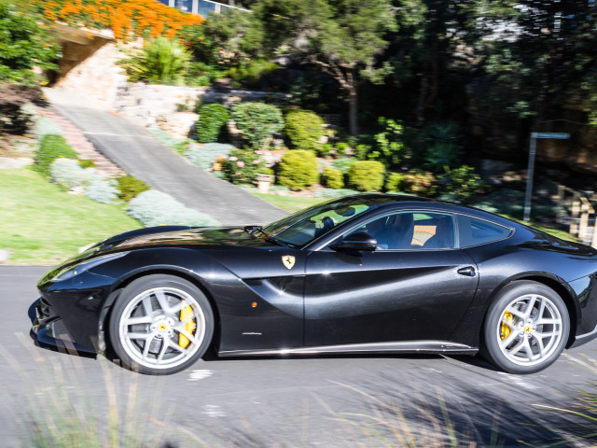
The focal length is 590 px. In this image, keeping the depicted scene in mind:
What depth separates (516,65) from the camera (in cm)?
1452

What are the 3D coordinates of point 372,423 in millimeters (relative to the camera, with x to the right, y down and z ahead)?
(456, 1225, 3641)

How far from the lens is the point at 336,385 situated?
423cm

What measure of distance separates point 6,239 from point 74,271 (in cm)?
500

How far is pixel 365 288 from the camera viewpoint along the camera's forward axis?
4.47 metres

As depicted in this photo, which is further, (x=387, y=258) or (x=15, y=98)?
(x=15, y=98)

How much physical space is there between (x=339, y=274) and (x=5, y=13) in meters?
12.9

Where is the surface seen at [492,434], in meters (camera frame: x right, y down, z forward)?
(1.16, 1.26, 3.55)

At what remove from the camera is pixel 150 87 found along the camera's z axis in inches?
818

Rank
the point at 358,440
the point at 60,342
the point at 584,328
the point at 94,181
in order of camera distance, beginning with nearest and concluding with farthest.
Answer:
the point at 358,440, the point at 60,342, the point at 584,328, the point at 94,181

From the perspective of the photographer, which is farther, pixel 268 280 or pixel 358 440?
pixel 268 280

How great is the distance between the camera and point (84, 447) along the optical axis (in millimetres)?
2469

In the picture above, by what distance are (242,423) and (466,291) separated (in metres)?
2.09

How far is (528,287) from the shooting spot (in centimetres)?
479

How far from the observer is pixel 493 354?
4.73 metres

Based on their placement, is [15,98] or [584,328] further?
[15,98]

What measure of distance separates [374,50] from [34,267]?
41.4ft

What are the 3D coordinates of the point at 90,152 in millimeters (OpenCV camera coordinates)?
(-5359, -1834, 15211)

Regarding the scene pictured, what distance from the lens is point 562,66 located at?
1425 centimetres

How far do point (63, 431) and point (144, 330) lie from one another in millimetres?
1568

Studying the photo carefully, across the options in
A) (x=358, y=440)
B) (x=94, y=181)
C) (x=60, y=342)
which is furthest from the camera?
(x=94, y=181)

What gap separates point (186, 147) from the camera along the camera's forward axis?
18.5 metres

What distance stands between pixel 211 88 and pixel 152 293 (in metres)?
17.9
